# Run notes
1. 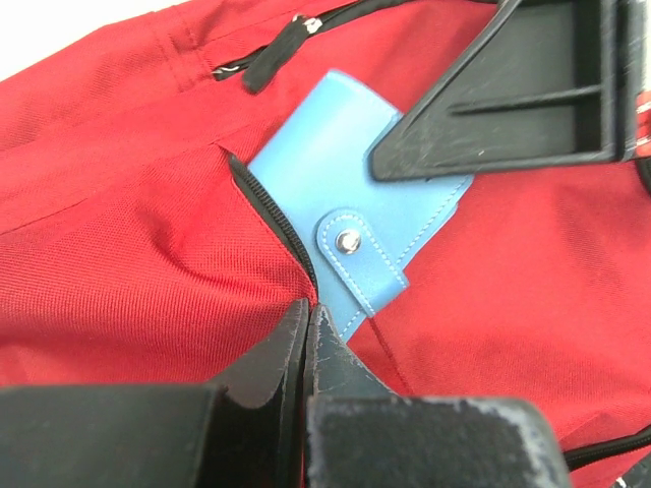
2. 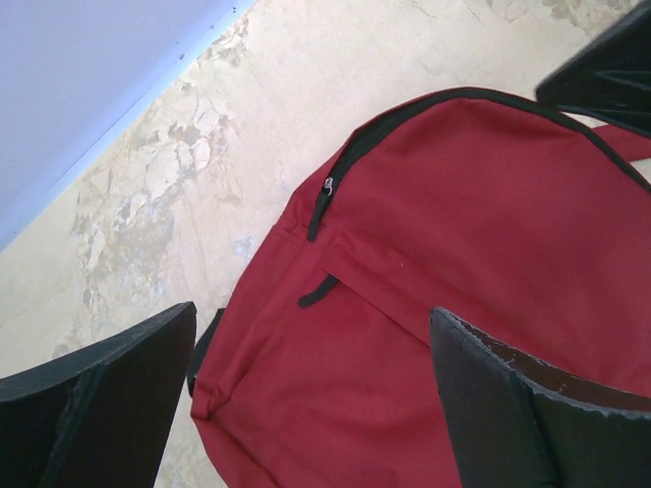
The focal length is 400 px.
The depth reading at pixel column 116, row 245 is 19.3 inches.
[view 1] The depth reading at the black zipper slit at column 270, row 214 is 6.0 inches.
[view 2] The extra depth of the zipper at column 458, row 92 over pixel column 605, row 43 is 6.8 inches.
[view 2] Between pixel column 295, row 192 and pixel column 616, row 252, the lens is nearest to pixel column 616, row 252.
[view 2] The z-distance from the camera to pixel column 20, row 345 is 19.1 inches.
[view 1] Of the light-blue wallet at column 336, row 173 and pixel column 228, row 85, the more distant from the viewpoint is pixel column 228, row 85.
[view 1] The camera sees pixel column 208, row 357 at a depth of 5.8 inches.
